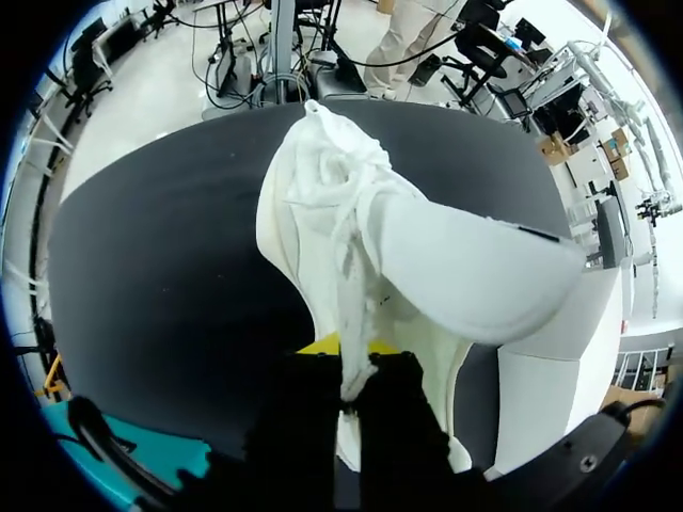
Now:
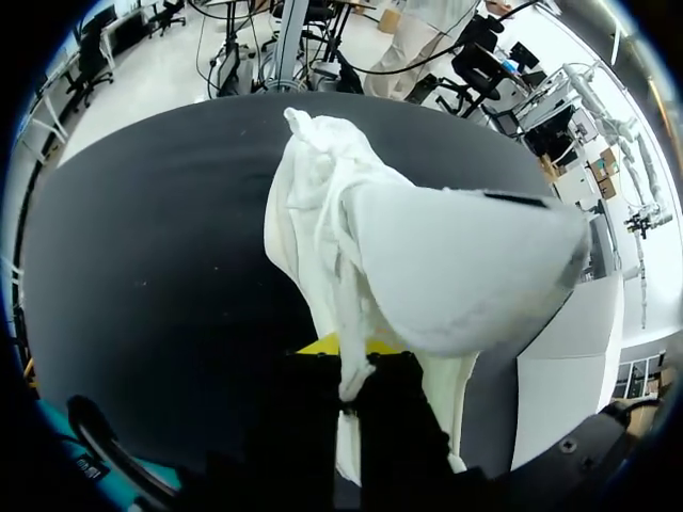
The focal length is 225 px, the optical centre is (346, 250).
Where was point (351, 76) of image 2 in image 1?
[349, 65]
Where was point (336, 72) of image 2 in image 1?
[334, 60]
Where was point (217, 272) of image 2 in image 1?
[222, 279]
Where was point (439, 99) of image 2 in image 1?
[444, 79]
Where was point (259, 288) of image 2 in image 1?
[256, 290]
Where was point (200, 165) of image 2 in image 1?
[200, 188]
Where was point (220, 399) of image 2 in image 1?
[230, 379]
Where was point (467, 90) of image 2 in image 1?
[473, 68]
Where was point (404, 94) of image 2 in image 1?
[407, 76]
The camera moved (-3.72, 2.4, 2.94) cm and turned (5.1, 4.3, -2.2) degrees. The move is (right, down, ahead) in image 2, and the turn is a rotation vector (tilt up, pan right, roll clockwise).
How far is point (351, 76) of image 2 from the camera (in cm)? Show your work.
In image 1: (349, 65)
Lens distortion: too large to triangulate
Depth by eye ~ 72.8 cm
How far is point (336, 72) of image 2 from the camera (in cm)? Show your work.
In image 1: (334, 60)
Lens distortion: too large to triangulate
Depth by eye ~ 80.8 cm
